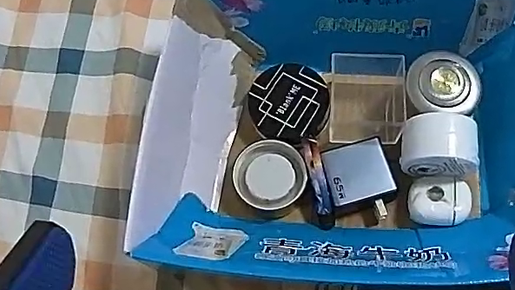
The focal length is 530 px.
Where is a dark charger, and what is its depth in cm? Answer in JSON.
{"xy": [355, 175], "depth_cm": 43.4}
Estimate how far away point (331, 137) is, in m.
0.474
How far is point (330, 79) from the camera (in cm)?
49.6
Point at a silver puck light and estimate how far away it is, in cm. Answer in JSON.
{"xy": [444, 82], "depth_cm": 43.8}
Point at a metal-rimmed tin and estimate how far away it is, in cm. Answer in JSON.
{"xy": [270, 180], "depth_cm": 43.7}
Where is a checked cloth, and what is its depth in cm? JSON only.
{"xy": [8, 87], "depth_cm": 51.3}
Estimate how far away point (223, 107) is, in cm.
47.8
